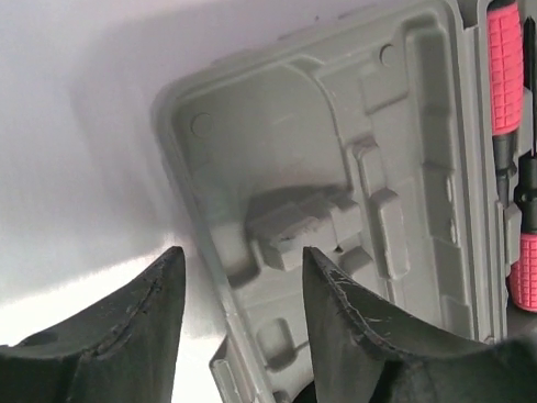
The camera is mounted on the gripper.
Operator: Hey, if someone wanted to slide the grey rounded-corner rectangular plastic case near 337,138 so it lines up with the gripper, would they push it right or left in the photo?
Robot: left
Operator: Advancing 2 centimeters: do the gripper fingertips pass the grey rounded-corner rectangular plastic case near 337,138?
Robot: no
